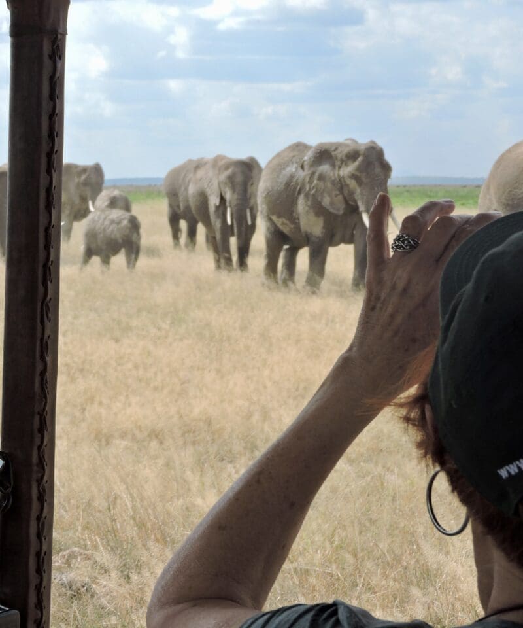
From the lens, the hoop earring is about 87.5 centimetres away.
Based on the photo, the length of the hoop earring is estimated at 4.2 centimetres.
